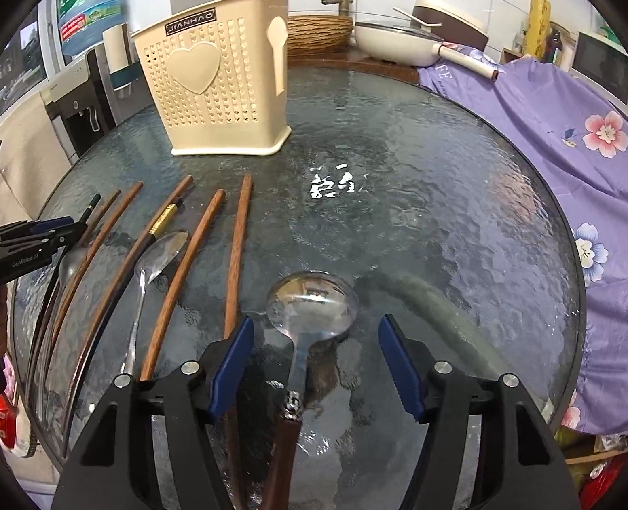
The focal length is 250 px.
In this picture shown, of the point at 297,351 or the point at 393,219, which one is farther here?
the point at 393,219

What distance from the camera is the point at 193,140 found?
0.220 meters

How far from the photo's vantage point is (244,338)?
9.5 centimetres

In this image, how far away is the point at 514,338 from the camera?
11.5 cm

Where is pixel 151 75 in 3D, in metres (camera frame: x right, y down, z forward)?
(-0.156, -0.171, 0.151)

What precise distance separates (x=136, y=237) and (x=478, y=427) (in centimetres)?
26.9

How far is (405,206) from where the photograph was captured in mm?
181

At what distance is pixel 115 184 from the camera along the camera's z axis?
216 mm

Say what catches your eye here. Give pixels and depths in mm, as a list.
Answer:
- ladle (311, 308): 116 mm

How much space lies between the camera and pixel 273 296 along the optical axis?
0.122 meters

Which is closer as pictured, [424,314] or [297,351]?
[297,351]

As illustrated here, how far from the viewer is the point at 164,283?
0.141 metres

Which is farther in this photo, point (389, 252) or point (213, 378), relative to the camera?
point (389, 252)

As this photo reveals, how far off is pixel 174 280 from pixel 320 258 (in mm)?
93

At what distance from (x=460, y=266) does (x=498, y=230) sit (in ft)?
0.219

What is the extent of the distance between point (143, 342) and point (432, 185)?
0.250 meters

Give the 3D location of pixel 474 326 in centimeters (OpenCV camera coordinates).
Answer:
(9.7, 4.3, 12.3)

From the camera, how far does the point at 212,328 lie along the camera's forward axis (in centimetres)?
12.6
